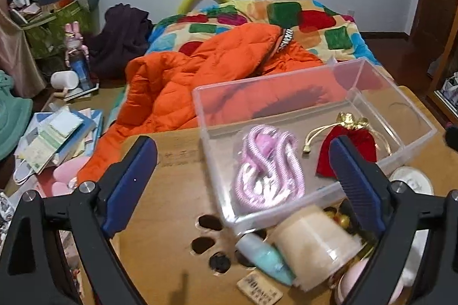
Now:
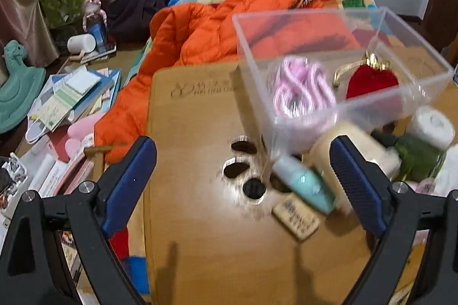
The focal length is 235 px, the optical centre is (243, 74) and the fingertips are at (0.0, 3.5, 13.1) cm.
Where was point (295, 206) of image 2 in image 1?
[257, 281]
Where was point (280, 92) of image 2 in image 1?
[244, 170]
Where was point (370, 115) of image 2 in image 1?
[337, 193]
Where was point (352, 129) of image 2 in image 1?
[317, 215]
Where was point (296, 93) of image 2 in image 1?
[261, 170]
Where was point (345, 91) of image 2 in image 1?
[316, 158]
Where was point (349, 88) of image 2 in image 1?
[321, 154]
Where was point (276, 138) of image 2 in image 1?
[234, 227]
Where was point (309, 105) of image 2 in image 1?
[274, 184]
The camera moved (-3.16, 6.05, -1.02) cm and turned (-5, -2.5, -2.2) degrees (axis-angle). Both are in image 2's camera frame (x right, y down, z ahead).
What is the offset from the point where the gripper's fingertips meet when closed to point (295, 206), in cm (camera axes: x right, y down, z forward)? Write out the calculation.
Same point in image 1: (257, 281)
Lens distortion: too large to triangulate
Depth by eye ≈ 17.3 cm
Right of the camera ≈ 4.4 cm
Down from the camera ≈ 11.2 cm
Offset = (right, down, depth) - fingertips = (4.4, 11.2, 17.3) - (0.0, 3.5, 13.1) = (4.4, 7.7, 4.2) cm
Would closing now pinch that exact spot? no
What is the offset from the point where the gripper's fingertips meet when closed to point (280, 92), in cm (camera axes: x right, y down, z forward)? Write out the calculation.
Same point in image 1: (244, 170)
Lens distortion: too large to triangulate
Depth by eye ≈ 25.2 cm
Right of the camera = (x - centre x) * depth / focal length = (280 - 243) * 25.2 / 235 = 4.0 cm
Down from the camera = (y - centre y) * depth / focal length = (92 - 74) * 25.2 / 235 = 1.9 cm
Offset = (right, down, depth) - fingertips = (4.0, 1.9, 25.2) - (0.0, 3.5, 13.1) = (4.0, -1.6, 12.1) cm
Would closing now pinch that exact spot? no
